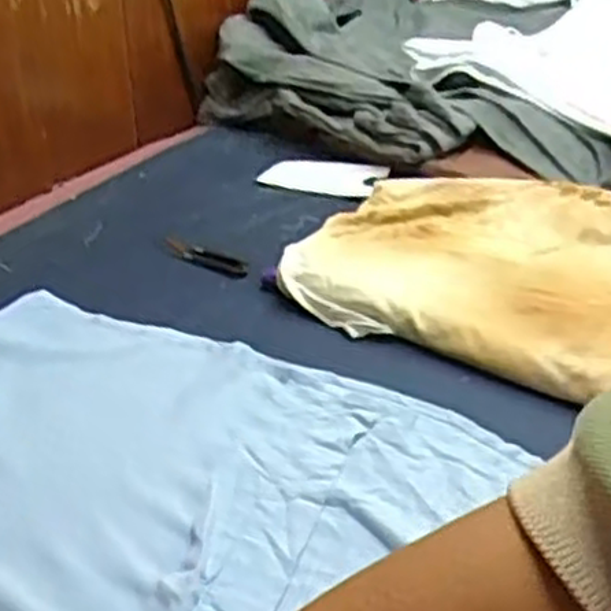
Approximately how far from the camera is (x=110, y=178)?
0.997 metres

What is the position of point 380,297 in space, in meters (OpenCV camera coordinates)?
(0.058, -0.005, 0.749)

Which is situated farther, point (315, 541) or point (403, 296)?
point (403, 296)

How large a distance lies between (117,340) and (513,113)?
0.484 metres

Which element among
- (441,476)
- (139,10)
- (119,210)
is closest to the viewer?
(441,476)

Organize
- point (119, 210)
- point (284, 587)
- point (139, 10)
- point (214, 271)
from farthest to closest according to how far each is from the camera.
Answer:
point (139, 10)
point (119, 210)
point (214, 271)
point (284, 587)

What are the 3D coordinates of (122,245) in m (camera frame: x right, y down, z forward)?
(-0.170, -0.055, 0.871)

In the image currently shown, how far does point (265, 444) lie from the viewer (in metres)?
0.632

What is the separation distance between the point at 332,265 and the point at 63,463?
11.26 inches

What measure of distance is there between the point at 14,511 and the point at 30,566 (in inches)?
1.92

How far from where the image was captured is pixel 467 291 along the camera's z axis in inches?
29.63

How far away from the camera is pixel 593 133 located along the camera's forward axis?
95.8 cm

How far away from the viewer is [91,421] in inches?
25.42

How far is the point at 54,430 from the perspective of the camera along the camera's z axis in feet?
2.081

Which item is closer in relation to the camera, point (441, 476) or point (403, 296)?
point (441, 476)

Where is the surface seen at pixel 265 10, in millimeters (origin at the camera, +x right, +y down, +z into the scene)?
(-48, -344, 1127)

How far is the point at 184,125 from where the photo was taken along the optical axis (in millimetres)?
1147

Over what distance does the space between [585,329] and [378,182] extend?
30.4 cm

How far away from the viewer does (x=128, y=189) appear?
975 mm

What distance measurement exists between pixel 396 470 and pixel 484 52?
1.885 feet

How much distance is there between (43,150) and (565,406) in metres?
0.593

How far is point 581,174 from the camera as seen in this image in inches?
37.25

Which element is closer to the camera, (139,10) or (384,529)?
(384,529)
